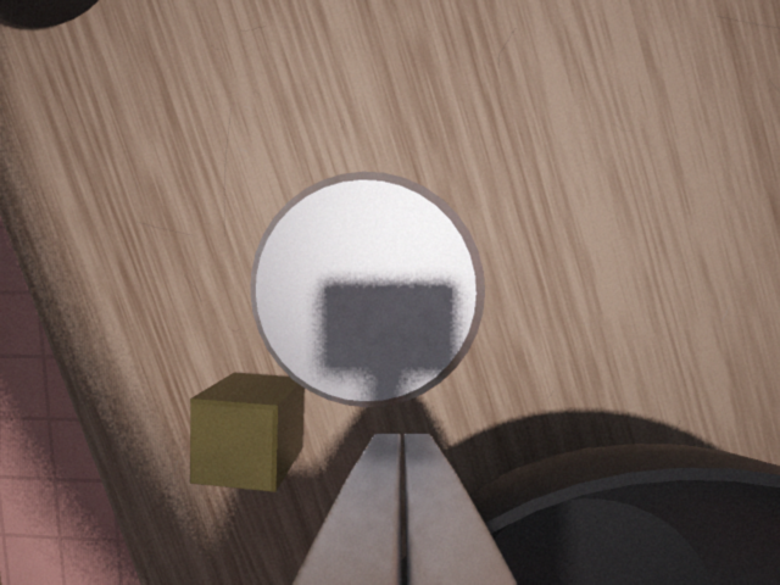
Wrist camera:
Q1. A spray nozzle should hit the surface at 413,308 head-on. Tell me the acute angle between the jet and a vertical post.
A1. 0 degrees

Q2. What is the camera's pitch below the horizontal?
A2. 84 degrees

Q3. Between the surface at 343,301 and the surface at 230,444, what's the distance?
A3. 6.9cm

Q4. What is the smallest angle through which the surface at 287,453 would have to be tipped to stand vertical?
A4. 0 degrees

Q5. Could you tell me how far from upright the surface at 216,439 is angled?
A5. 90 degrees

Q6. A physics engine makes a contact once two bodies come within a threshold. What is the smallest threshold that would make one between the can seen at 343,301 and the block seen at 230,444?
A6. 1.1cm

